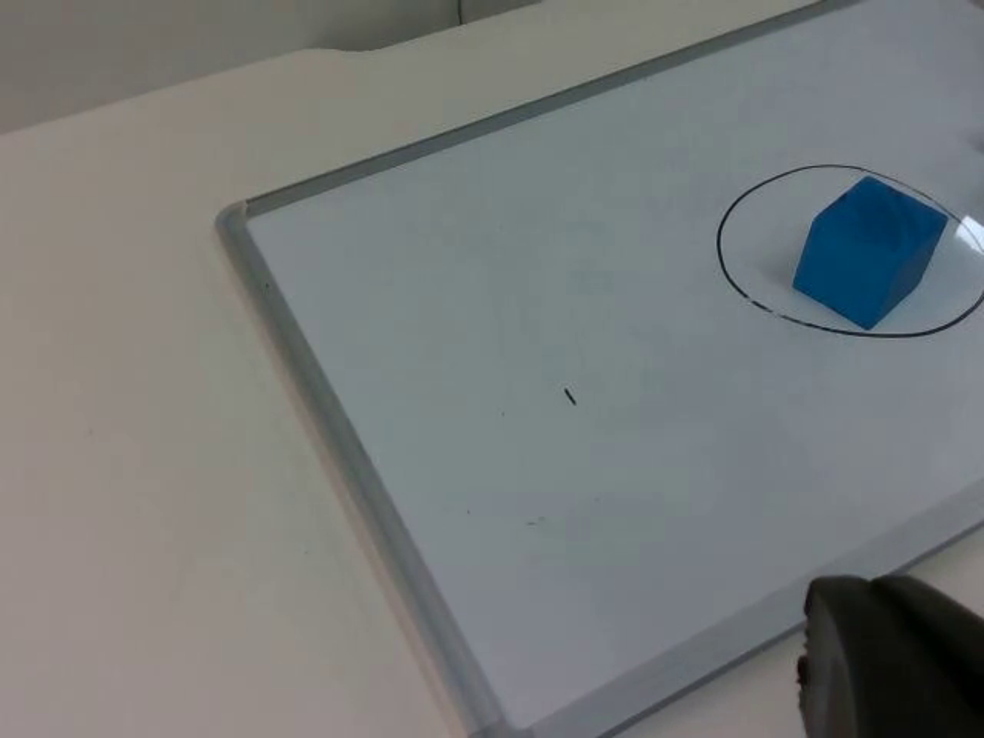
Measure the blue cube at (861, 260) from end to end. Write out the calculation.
Actual size ≈ 6.8 cm
Endpoints: (836, 310), (897, 191)
Size in the image = sqrt((897 - 836)^2 + (310 - 191)^2) = 134 px
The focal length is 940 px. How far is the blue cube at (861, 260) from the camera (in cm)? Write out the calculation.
Depth = focal length * actual size / size in the image = 940 * 6.8 / 134 = 47.7 cm
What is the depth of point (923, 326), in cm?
50.8
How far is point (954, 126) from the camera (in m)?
0.619
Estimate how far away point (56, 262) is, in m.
0.574
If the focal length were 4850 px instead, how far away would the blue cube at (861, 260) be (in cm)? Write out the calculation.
Depth = focal length * actual size / size in the image = 4850 * 6.8 / 134 = 246.1 cm
